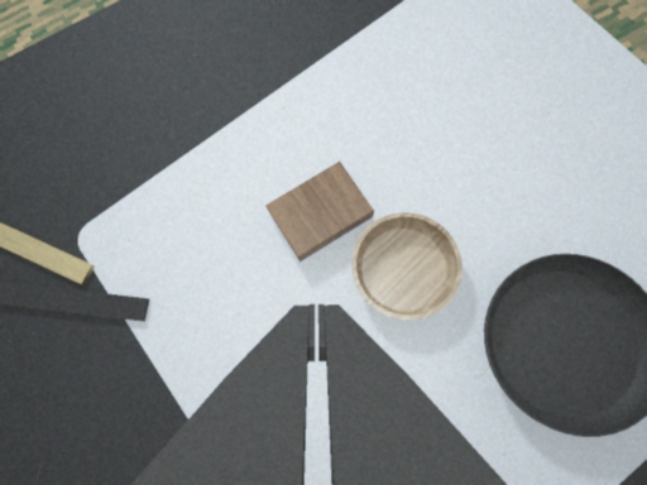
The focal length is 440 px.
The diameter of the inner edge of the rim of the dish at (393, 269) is 7 cm.
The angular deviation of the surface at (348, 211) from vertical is 90°.
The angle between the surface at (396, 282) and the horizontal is 0°.
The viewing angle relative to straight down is 14°.
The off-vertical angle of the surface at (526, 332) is 90°.
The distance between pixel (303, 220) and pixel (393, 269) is 8 cm.
